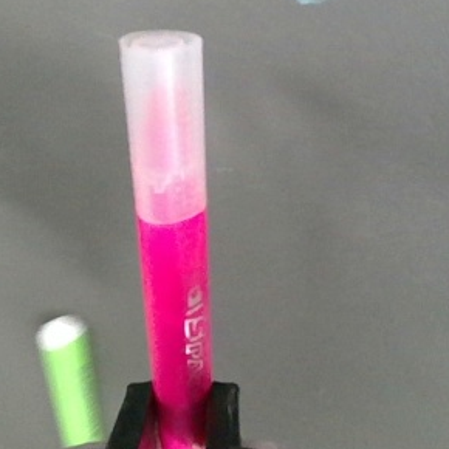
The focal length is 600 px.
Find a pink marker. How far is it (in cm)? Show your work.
Pixel: (177, 290)
Opposite edges: (141, 272), (209, 269)
Span in the image = √((209 − 141)² + (272 − 269)²) = 68 px
Actual span ≈ 1.5 cm
Distance from the camera = focal length × actual span / span in the image = 600 × 1.5 / 68 = 13.2 cm
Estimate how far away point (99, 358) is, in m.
0.28
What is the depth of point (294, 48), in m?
0.19
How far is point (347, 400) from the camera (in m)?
0.27
